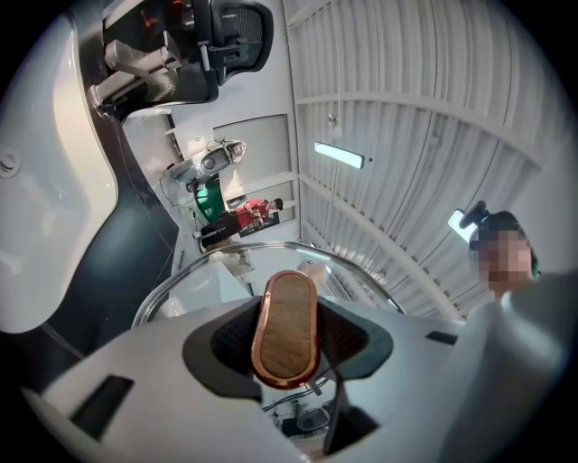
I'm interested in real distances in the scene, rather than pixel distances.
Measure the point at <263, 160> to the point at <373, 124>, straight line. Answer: 2.61 m
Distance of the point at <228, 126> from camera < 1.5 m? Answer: no
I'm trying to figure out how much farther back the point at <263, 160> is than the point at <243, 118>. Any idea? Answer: 0.89 m
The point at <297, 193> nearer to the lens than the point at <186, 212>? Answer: no
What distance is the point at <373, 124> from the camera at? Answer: 1.43 m
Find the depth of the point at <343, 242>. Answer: 3.30 m
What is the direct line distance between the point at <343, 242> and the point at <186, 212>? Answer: 3.42 m
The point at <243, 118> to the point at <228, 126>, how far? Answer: 0.37 m
